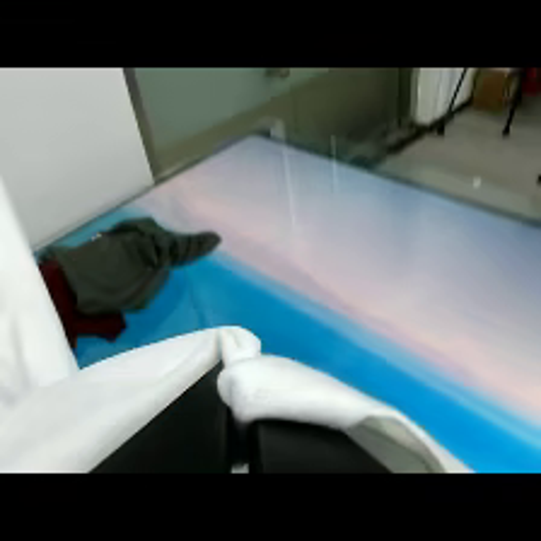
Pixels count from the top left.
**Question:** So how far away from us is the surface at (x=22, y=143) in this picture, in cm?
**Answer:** 109.2cm.

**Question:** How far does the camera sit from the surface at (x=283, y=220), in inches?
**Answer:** 43.3in.

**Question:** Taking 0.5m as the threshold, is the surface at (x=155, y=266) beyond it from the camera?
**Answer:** Yes.

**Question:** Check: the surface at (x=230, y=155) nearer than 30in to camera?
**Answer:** No.

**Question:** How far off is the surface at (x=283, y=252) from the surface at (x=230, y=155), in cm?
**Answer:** 42.0cm.

